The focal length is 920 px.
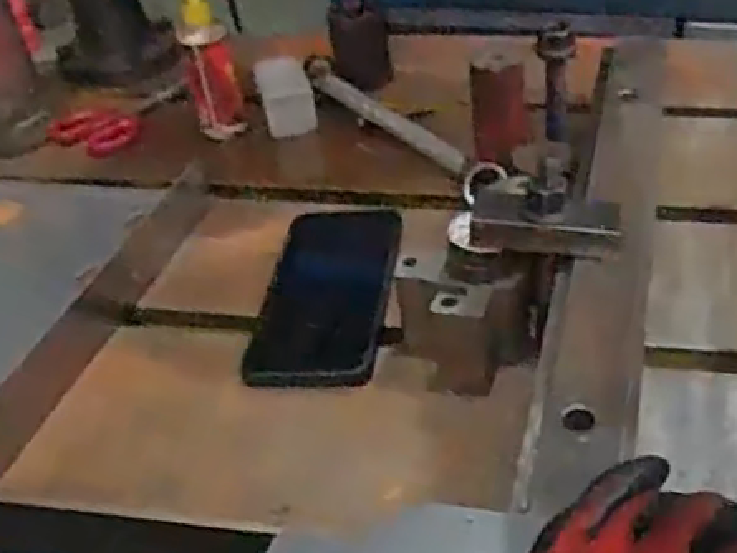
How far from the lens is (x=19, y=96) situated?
2.952ft

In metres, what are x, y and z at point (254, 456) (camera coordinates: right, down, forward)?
(-0.063, 0.100, 0.525)

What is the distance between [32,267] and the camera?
2.517ft

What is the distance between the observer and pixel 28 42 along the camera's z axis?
0.897 meters

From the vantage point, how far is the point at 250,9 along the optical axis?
43.82 inches

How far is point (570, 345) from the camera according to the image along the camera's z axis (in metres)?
0.436

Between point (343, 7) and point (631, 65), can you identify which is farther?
point (343, 7)

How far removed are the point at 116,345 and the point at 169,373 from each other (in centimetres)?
4.5

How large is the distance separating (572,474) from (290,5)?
0.896 meters

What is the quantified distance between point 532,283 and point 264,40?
2.348 ft

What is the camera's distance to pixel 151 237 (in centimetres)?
65.4

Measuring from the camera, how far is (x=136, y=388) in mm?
574

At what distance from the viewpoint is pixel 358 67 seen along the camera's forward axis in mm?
866

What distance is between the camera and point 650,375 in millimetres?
521

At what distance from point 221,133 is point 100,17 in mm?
226

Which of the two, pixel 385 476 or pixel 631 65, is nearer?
pixel 385 476

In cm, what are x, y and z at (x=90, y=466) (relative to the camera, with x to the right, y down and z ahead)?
(-15.0, 10.4, 52.4)

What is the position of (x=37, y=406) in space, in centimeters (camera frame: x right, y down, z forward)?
(-18.8, 7.5, 55.6)

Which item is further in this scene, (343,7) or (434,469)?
(343,7)

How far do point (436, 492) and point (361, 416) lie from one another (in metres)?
0.077

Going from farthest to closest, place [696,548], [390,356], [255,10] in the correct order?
[255,10] > [390,356] > [696,548]

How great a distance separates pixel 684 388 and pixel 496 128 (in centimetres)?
26.2

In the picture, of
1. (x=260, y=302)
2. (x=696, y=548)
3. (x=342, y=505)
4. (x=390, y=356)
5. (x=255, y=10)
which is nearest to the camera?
(x=696, y=548)
